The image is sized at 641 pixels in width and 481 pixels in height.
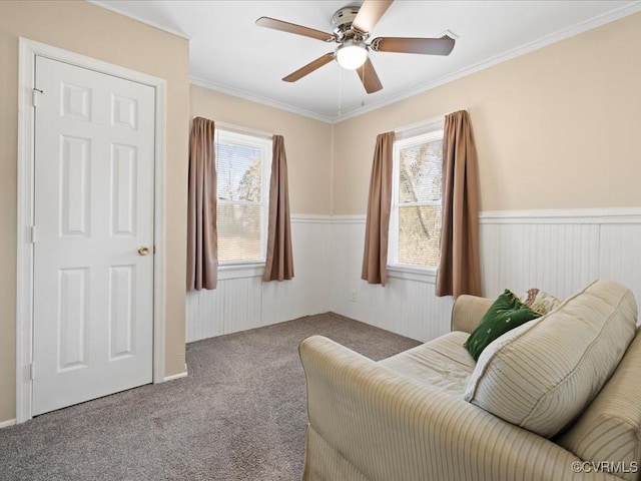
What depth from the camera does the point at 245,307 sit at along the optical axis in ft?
12.0

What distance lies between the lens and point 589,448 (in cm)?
72

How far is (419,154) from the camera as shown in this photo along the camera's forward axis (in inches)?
135

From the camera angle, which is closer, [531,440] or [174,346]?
[531,440]

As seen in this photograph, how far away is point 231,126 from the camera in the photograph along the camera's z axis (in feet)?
11.3

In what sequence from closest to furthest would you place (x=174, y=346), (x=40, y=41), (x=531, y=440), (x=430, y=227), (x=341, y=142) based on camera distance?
(x=531, y=440) → (x=40, y=41) → (x=174, y=346) → (x=430, y=227) → (x=341, y=142)

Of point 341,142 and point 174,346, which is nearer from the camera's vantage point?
point 174,346

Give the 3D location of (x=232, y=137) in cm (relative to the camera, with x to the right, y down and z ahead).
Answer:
(-94, -111, 353)

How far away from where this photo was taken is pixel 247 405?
2121 mm

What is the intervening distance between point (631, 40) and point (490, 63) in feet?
2.97

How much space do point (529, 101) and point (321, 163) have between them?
2.35 m

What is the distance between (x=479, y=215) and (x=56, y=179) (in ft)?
10.3

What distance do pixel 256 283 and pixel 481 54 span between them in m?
3.07

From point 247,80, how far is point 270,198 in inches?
47.9

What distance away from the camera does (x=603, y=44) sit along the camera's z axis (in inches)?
87.6

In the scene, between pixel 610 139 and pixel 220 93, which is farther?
pixel 220 93

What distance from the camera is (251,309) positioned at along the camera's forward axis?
3709 millimetres

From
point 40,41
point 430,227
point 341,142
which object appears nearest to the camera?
point 40,41

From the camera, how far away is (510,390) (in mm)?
791

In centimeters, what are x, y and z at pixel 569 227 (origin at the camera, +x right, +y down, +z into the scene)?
(181, -9, 239)

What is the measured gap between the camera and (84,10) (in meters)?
2.06

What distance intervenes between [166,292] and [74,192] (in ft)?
2.86

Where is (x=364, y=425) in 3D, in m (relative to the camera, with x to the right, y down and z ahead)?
(0.14, 0.61, 1.08)
